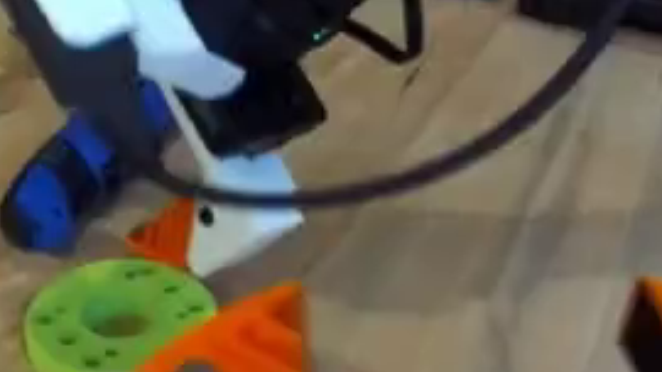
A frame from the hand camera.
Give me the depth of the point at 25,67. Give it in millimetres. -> 656 millimeters
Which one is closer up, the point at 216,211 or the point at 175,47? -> The point at 175,47
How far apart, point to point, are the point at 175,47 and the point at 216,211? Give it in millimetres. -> 109 millimeters
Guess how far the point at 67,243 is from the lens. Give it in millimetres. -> 472 millimeters
